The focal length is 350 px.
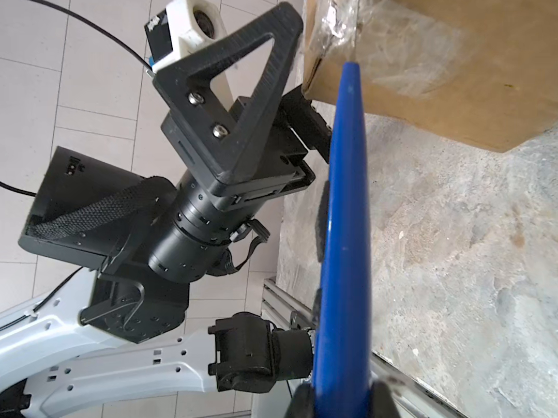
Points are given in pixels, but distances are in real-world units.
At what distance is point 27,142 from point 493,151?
774 mm

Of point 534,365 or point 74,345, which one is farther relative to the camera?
point 74,345

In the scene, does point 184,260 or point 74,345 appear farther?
point 74,345

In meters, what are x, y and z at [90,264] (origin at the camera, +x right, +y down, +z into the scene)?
(-0.131, 0.037, 0.276)

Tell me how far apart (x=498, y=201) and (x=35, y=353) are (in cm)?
40.6

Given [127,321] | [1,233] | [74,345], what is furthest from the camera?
[1,233]

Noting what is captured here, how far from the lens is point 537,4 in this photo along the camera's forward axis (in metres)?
0.126

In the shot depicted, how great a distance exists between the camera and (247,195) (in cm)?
20.9

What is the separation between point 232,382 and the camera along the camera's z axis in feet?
1.441

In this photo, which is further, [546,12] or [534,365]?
[534,365]

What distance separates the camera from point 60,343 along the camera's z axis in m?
0.327

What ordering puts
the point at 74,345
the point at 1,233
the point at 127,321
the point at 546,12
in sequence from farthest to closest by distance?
1. the point at 1,233
2. the point at 74,345
3. the point at 127,321
4. the point at 546,12

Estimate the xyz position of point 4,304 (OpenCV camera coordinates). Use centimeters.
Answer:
(-47.9, 15.7, 71.4)

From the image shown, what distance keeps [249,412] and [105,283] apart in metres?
0.627

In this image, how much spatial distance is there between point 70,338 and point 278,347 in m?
0.255

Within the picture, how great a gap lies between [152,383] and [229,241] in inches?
9.76

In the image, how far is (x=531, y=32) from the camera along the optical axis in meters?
0.140

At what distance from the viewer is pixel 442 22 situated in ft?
0.457

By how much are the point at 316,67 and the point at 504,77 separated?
0.334 feet

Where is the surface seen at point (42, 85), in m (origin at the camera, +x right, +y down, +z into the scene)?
(-0.423, -0.214, 0.718)

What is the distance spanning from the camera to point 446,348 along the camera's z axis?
287mm

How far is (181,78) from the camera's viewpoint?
0.183 meters

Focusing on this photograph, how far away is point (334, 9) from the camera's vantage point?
143mm
